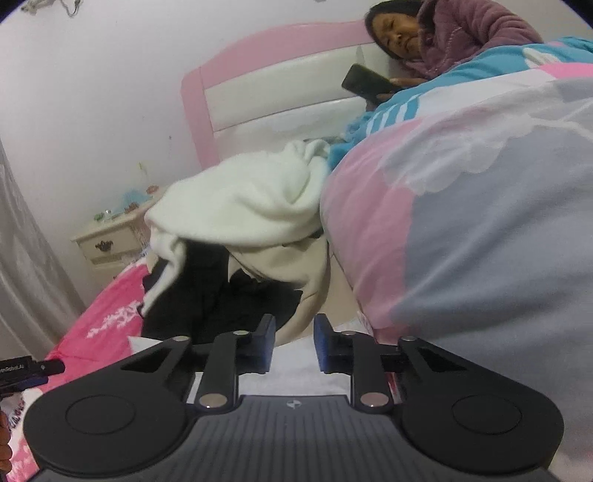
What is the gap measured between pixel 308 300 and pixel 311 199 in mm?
134

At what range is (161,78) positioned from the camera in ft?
3.175

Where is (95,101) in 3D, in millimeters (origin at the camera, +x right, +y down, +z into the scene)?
(-1083, -833, 1038)

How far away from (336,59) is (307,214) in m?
0.784

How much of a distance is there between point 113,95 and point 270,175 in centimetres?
128.3

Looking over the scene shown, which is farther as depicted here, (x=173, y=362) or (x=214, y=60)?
(x=214, y=60)

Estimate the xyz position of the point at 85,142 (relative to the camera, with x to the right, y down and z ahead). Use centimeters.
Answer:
(-114.1, -61.1, 109.7)

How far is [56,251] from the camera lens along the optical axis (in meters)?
1.049

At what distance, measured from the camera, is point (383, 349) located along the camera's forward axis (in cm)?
8.7

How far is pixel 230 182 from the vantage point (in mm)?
457

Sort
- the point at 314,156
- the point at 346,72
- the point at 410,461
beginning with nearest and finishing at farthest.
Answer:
the point at 410,461
the point at 314,156
the point at 346,72

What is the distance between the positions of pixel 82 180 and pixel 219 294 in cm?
136.0

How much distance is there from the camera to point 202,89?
0.954m

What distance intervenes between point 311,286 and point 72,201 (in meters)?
1.447

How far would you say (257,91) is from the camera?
90.5cm

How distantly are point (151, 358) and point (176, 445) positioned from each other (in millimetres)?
45

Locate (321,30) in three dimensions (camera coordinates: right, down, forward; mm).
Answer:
(96, -824, 771)

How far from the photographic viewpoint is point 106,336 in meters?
0.463

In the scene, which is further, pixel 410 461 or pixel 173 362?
pixel 173 362

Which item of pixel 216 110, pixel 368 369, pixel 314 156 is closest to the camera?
pixel 368 369

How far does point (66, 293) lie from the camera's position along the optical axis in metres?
1.062

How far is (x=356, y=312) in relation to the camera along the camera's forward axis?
326mm

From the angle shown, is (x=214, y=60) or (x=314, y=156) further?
(x=214, y=60)
